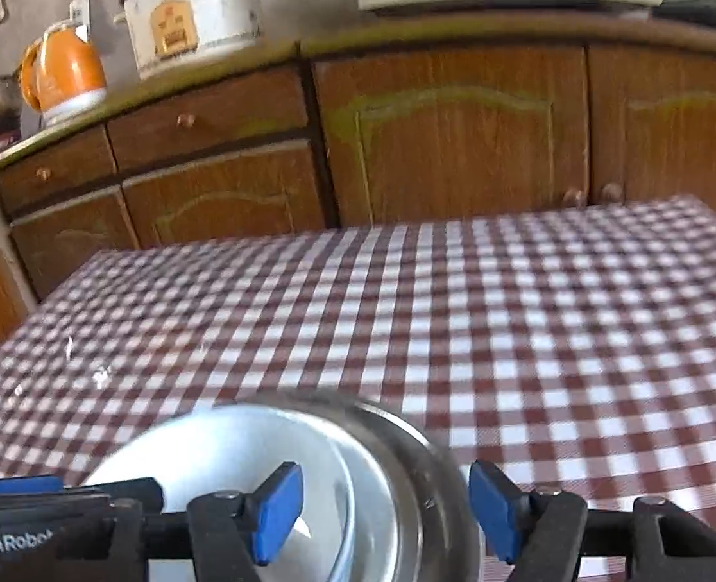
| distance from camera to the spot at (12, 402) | 37.8 centimeters. |
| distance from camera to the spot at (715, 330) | 29.7 centimeters. |
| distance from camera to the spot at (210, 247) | 64.5 centimeters. |
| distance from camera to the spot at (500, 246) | 46.7 centimeters. |
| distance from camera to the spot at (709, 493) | 18.6 centimeters. |
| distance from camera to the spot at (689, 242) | 42.1 centimeters. |
